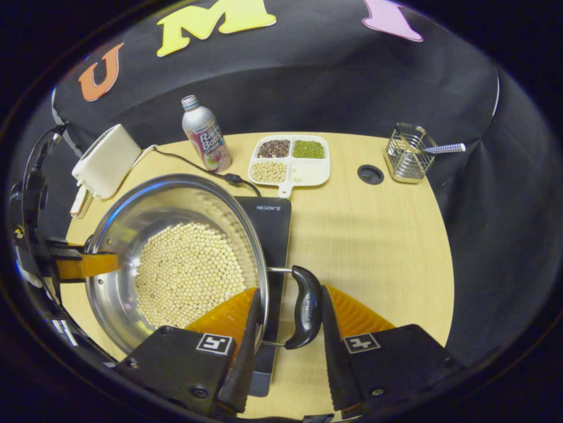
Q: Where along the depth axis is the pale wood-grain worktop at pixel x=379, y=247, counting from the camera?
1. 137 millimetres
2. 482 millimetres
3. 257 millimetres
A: 3
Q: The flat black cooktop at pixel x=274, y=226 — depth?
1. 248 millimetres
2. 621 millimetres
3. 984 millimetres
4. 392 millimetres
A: 1
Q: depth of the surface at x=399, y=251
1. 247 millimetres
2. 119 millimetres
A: 1
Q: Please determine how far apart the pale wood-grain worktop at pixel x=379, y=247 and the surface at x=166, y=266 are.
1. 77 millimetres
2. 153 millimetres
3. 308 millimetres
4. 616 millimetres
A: 3
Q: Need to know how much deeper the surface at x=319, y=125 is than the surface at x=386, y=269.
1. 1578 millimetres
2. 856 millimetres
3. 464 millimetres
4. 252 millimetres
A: 4
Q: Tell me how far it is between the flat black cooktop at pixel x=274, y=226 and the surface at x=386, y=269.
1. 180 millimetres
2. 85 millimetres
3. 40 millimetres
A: 1
